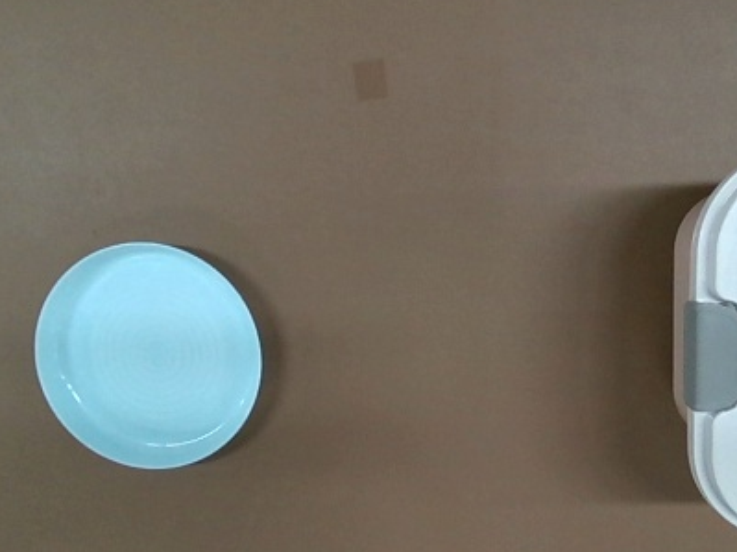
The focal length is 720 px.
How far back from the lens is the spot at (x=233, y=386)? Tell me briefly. 59.2 cm from the camera.
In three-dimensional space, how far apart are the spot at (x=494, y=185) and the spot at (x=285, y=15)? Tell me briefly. The distance is about 20.6 cm.
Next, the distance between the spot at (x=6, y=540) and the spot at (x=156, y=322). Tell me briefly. Straight line: 24.5 cm.
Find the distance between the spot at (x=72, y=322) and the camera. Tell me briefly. I'd estimate 60.9 cm.
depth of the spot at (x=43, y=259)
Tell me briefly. Approximately 61.1 cm.
